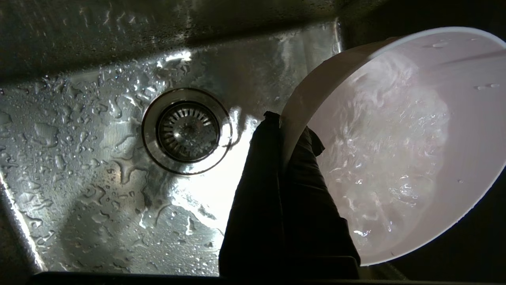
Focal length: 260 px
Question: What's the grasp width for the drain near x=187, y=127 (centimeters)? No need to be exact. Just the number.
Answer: 12

